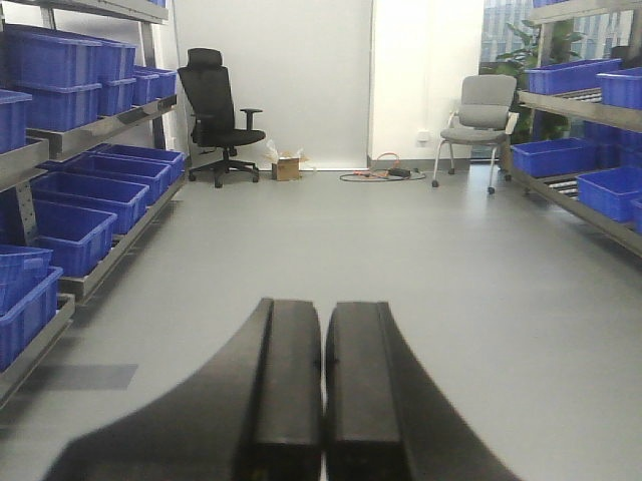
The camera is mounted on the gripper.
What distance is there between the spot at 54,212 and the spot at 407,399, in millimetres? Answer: 2303 millimetres
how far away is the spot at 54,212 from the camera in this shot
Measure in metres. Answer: 2.108 metres
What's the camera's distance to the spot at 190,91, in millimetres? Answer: 3891 millimetres
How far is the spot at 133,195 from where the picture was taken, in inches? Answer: 100.1 inches
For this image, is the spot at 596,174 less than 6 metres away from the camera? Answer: yes
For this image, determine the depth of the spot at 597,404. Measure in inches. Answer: 59.1 inches
